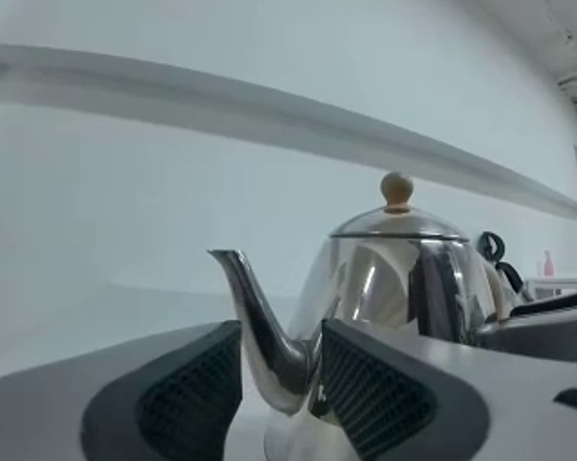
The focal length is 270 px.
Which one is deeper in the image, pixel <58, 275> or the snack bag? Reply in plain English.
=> I can't answer that: there isn't a snack bag in the photo.
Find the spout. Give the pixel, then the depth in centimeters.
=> <257, 326>, 14.4 centimetres
